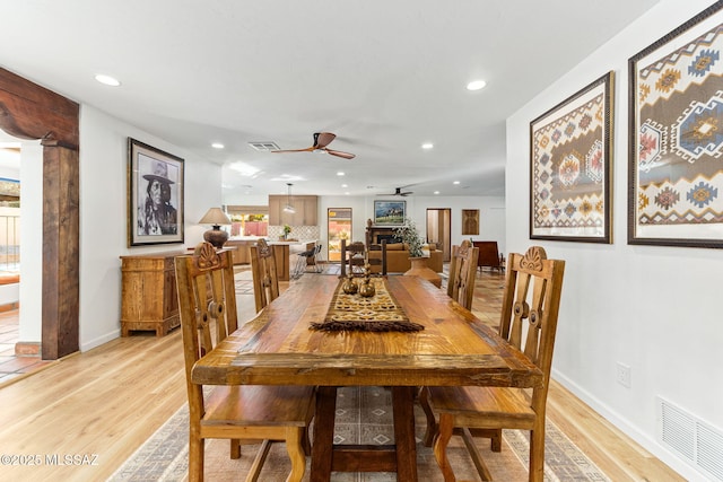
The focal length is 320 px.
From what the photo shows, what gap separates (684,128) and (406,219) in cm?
924

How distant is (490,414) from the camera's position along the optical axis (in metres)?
1.18

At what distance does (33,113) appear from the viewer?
2576 millimetres

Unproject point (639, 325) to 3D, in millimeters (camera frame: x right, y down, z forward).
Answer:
(1563, 475, 1785)

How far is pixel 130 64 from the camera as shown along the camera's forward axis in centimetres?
227

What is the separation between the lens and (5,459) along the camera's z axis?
1603mm

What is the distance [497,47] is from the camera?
2.06 m

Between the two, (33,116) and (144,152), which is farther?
(144,152)

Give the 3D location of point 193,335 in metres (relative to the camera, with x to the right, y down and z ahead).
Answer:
(-0.61, 0.35, 1.17)

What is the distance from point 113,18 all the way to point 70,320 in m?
2.61

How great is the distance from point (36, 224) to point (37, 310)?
2.61 feet

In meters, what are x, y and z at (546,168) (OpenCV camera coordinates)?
(1.53, -0.60, 2.64)

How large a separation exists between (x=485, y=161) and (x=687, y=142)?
13.7 ft

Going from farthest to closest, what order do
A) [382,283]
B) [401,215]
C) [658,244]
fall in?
[401,215]
[382,283]
[658,244]

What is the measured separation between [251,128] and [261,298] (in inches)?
94.1

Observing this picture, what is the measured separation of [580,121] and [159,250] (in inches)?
185

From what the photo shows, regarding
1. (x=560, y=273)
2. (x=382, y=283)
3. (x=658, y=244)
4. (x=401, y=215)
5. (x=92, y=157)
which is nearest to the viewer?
(x=560, y=273)

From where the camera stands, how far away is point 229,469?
61.2 inches

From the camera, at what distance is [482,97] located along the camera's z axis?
285cm

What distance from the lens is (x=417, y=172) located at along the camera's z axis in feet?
21.4

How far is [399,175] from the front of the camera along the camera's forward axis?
6.87m

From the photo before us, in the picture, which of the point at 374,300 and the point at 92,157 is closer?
the point at 374,300

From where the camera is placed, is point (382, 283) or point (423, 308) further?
point (382, 283)
